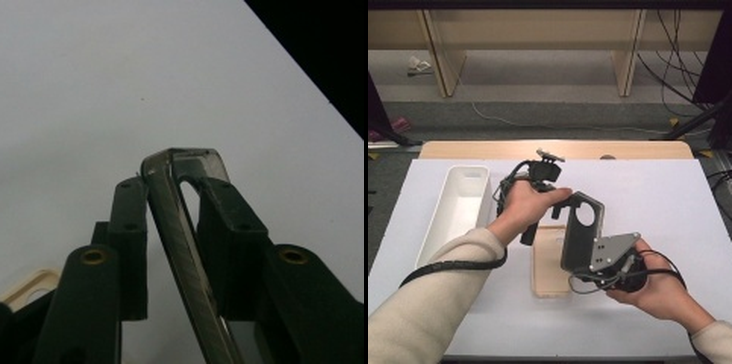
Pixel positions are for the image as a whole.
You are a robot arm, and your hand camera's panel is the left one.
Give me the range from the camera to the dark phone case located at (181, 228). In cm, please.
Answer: 9 centimetres
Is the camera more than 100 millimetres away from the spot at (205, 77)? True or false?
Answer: true
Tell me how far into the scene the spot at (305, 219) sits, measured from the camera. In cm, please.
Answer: 32 centimetres
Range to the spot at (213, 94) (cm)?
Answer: 33 centimetres
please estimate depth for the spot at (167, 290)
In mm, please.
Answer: 228 millimetres
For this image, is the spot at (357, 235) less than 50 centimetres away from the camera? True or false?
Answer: true
